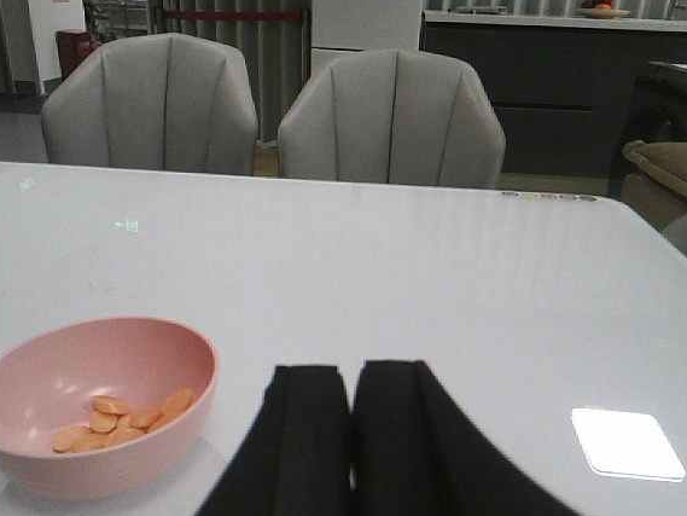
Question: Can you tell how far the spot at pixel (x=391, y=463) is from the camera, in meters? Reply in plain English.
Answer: Relative to the camera, the spot at pixel (x=391, y=463) sits at a depth of 0.082 meters.

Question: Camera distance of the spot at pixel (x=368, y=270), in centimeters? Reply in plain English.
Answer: From the viewpoint of this photo, the spot at pixel (x=368, y=270) is 62.2 centimeters away.

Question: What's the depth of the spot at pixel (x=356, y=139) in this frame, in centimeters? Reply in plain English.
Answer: The camera is separated from the spot at pixel (x=356, y=139) by 125.3 centimeters.

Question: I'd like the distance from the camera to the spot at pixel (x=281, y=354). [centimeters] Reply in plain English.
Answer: The spot at pixel (x=281, y=354) has a depth from the camera of 47.0 centimeters.

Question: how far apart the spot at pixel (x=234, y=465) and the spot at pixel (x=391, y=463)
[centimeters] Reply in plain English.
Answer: The segment joining the spot at pixel (x=234, y=465) and the spot at pixel (x=391, y=463) has a length of 2.2 centimeters.

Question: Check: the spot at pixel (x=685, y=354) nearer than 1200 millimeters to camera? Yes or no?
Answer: Yes.

